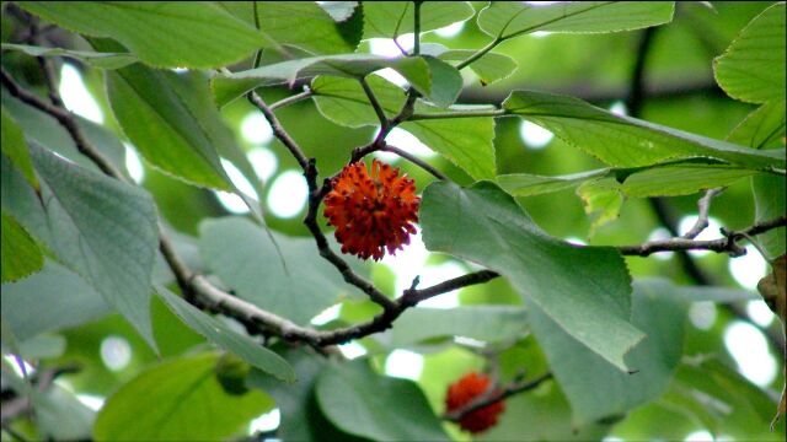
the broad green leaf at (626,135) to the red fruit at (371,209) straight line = 3.4 inches
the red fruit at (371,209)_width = 1.1 inches
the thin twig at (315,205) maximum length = 3.0 inches
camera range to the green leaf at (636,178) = 21.8 inches
